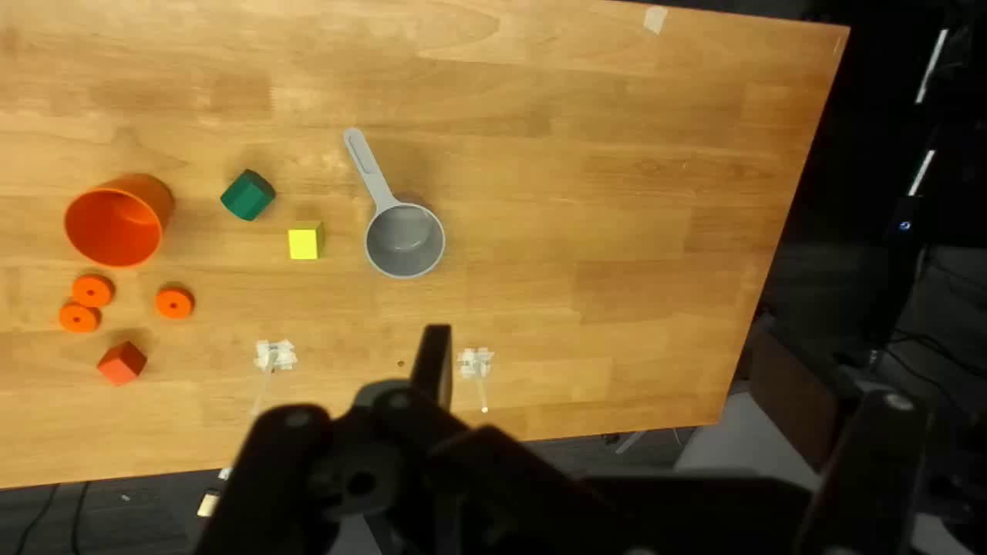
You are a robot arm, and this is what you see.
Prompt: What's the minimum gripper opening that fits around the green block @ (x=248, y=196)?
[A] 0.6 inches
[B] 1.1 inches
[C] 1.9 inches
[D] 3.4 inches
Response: [C] 1.9 inches

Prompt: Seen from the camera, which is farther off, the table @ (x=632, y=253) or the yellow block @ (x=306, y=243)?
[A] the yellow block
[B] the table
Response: [B] the table

